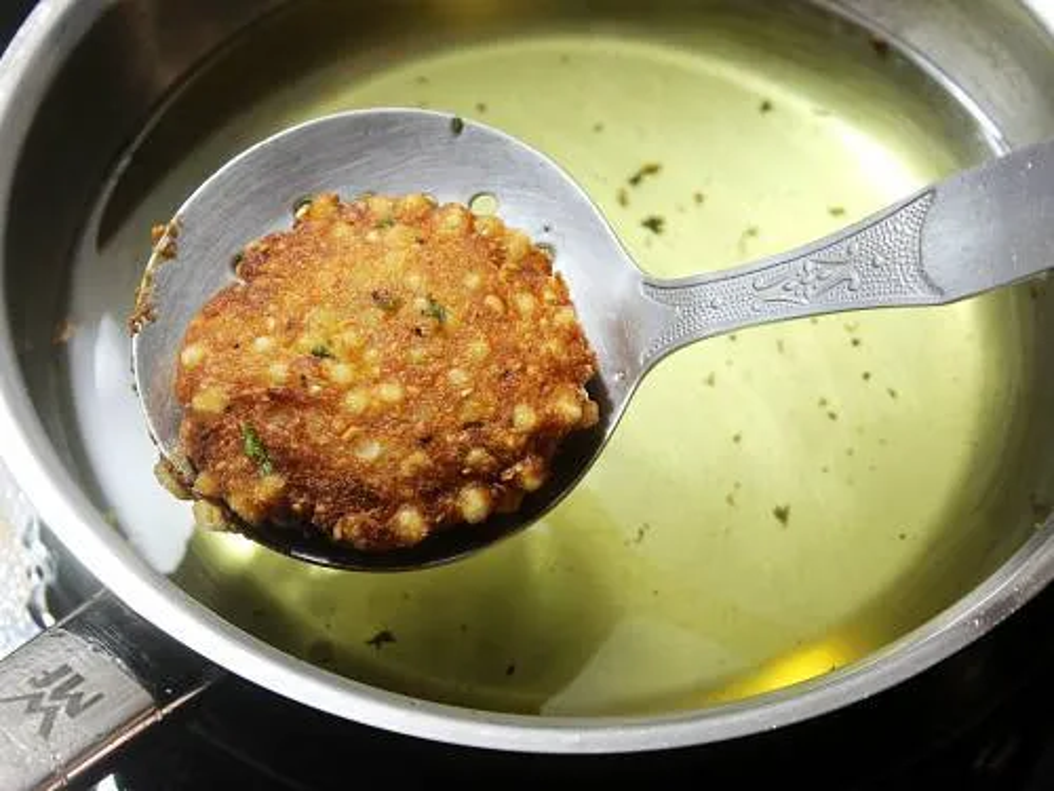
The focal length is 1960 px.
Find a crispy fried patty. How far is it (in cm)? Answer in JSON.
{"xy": [382, 372], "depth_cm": 32.1}
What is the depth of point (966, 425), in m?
0.39
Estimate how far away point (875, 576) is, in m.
0.37
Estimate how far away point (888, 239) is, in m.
0.33
